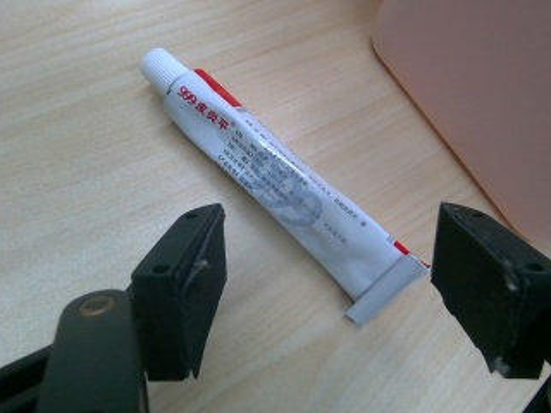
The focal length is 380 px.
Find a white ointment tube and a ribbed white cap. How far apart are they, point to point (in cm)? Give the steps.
White ointment tube: at (371, 264), depth: about 13.2 cm
Ribbed white cap: at (160, 67), depth: about 13.9 cm
Gap in the image plane: about 10.6 cm
Depth gap = 13.9 - 13.2 = 0.7 cm
Distance = sqrt(gap in the image plane^2 + depth gap^2) = sqrt(10.6^2 + 0.7^2) = 10.6 cm
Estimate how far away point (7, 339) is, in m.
0.11
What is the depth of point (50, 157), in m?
0.13
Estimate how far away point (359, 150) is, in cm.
17.4
